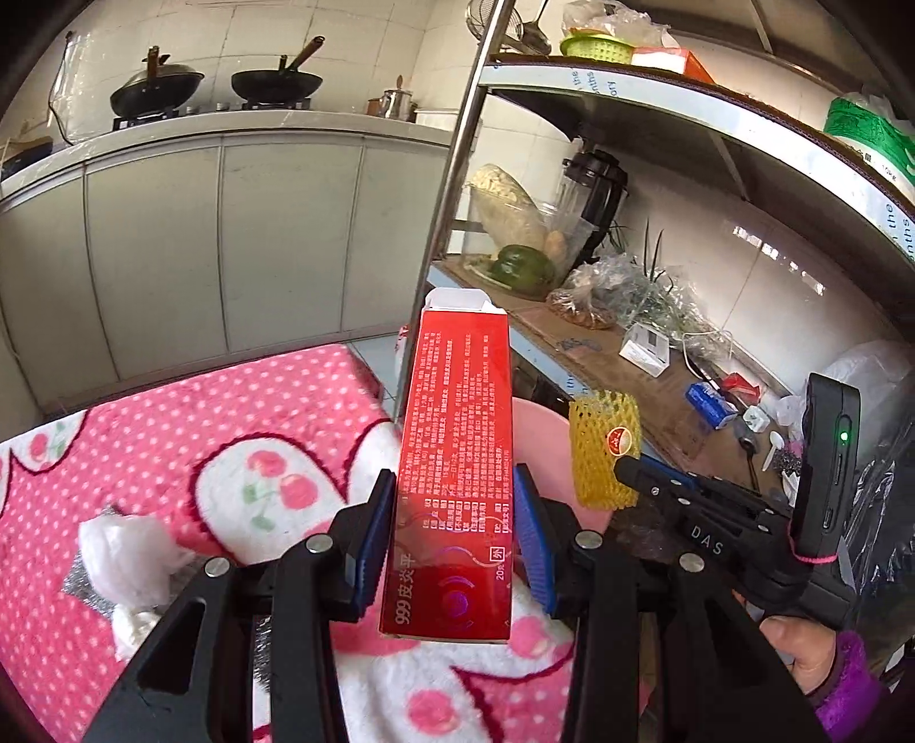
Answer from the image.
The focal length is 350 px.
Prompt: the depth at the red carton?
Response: 114 millimetres.

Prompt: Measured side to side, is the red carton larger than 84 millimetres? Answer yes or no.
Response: No.

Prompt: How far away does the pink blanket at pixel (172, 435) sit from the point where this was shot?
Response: 234 millimetres.

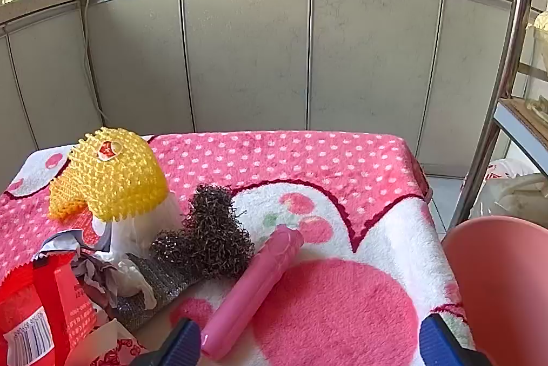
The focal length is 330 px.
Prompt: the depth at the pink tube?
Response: 205 millimetres.

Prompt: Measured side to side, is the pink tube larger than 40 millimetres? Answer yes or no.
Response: No.

